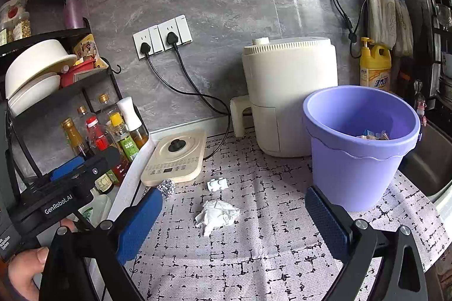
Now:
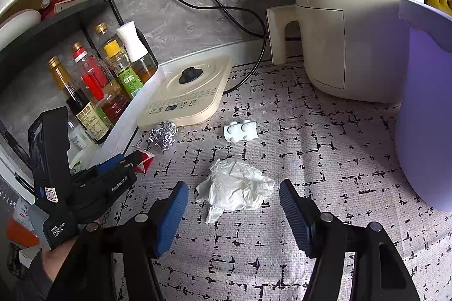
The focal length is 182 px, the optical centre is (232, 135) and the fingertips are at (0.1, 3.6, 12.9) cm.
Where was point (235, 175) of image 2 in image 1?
[218, 207]
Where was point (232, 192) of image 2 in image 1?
[217, 216]
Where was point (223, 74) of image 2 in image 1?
[201, 146]
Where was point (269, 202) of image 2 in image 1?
[238, 220]
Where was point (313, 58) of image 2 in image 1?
[260, 136]
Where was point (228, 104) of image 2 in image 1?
[207, 167]
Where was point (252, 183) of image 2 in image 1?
[228, 211]
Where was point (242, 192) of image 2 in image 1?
[223, 216]
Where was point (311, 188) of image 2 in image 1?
[261, 210]
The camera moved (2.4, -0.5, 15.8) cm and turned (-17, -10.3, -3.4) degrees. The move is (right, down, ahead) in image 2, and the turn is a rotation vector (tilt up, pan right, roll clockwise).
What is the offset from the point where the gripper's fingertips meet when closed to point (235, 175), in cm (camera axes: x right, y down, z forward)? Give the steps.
Match in image 1: (218, 207)
Lens distortion: too large to triangulate
Depth by eye ≈ 17.5 cm
Right of the camera = (x − centre x) × depth ÷ focal length = (235 − 232) × 17.5 ÷ 182 = 0.3 cm
Down from the camera = (y − centre y) × depth ÷ focal length = (175 − 135) × 17.5 ÷ 182 = 3.8 cm
From the fingertips = (right, down, depth) − fingertips = (0.3, 3.8, 17.5) − (0.1, 3.6, 12.9) = (0.2, 0.2, 4.6) cm
Between the fingers? no
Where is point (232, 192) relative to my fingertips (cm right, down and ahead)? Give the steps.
Match in image 1: (217, 216)
Lens distortion: too large to triangulate
Depth by eye ≈ 16.9 cm
Right of the camera ≈ 0.0 cm
Down from the camera ≈ 5.5 cm
From the fingertips = (right, down, depth) − fingertips = (0.0, 5.5, 16.9) − (0.1, 3.6, 12.9) = (-0.1, 1.9, 4.0) cm
Between the fingers? no
